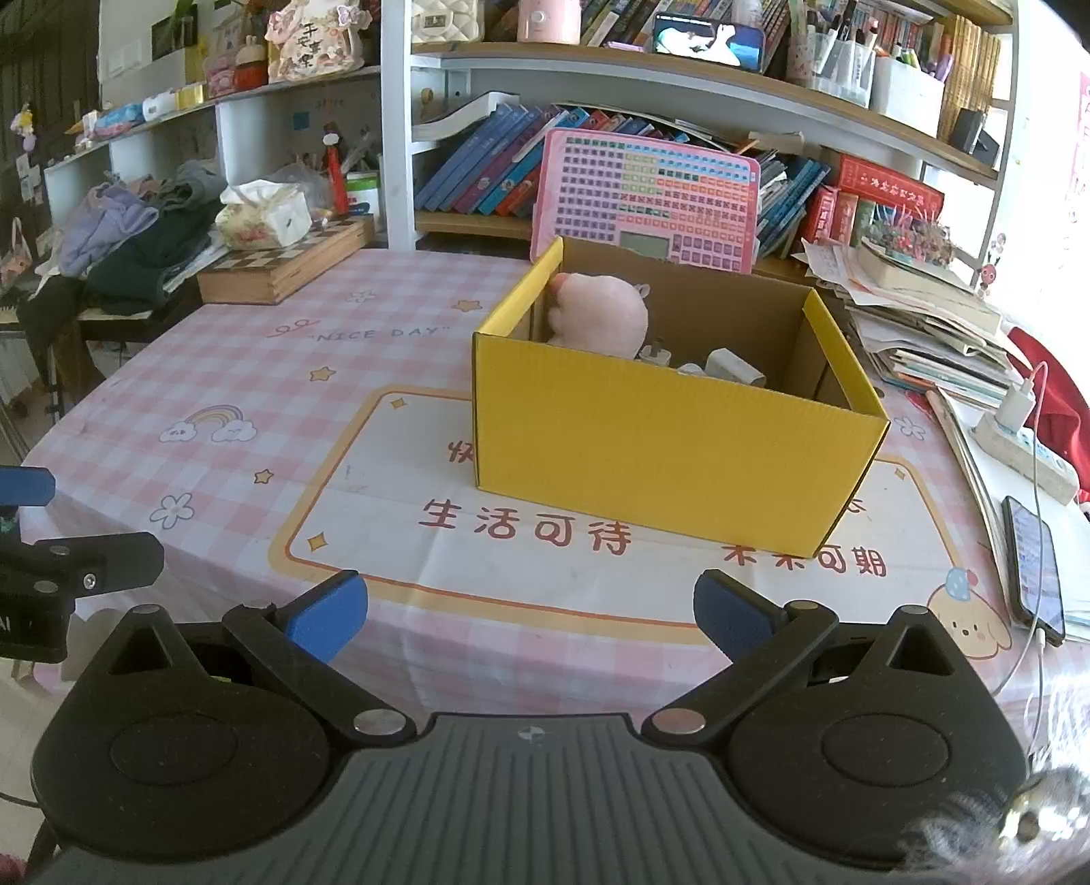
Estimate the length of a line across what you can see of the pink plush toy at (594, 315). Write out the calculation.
Physical size ≈ 7.9 cm
Edge pixels: (550, 312), (647, 320)
Size in the image = √((647 - 550)² + (320 - 312)²) = 97 px
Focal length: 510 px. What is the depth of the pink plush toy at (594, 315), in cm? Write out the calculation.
Depth = focal length · physical size / size in the image = 510 · 7.9 / 97 = 41.5 cm
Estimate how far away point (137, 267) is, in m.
0.567
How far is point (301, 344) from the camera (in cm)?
50.6
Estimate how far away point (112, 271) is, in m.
0.559
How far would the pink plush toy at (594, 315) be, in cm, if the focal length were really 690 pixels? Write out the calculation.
Depth = focal length · physical size / size in the image = 690 · 7.9 / 97 = 56.2 cm
